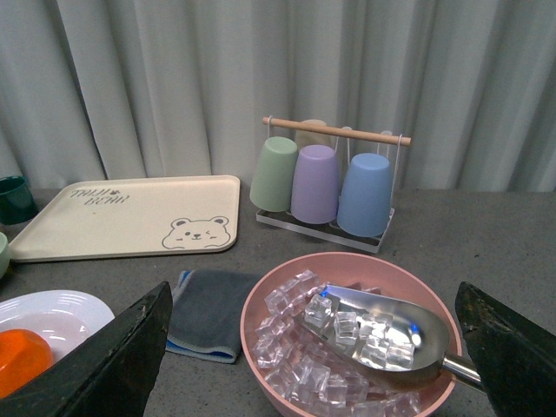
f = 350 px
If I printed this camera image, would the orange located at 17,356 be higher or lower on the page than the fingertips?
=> lower
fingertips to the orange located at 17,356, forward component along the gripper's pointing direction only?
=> roughly 14.6 centimeters
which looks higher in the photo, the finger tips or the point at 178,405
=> the finger tips
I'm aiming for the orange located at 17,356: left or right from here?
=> left
